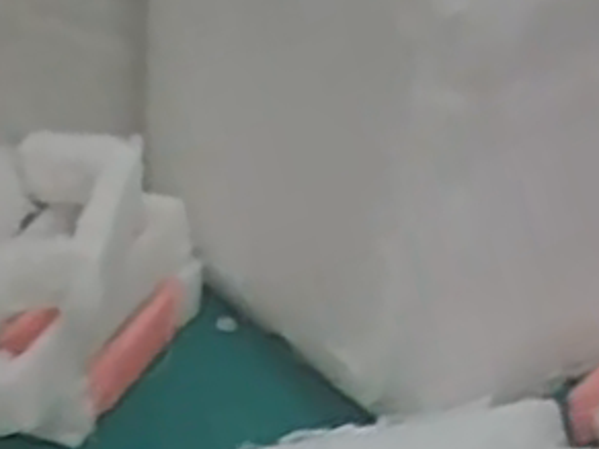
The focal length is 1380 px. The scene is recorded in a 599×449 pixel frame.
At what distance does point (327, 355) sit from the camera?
631mm

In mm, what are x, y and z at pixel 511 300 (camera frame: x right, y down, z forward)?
(89, 32, 578)

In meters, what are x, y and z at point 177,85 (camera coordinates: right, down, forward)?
(-0.059, -0.067, 0.669)

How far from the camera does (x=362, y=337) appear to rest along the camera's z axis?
61.4 cm

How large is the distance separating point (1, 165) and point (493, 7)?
265mm

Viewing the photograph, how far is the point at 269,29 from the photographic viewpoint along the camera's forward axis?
58.7 cm

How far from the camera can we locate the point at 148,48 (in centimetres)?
68.9

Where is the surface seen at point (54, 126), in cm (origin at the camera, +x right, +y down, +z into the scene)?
(-12.2, -4.9, 69.2)

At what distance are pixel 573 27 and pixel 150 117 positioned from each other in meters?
0.246

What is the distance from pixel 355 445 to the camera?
0.564m

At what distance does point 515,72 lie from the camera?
0.525 m

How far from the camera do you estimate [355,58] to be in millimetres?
558

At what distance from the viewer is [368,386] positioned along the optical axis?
2.027ft

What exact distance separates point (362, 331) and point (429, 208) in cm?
7.5

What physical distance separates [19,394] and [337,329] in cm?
14.5

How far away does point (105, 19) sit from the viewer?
68.5 centimetres

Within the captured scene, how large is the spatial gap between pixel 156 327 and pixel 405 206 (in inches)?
6.10
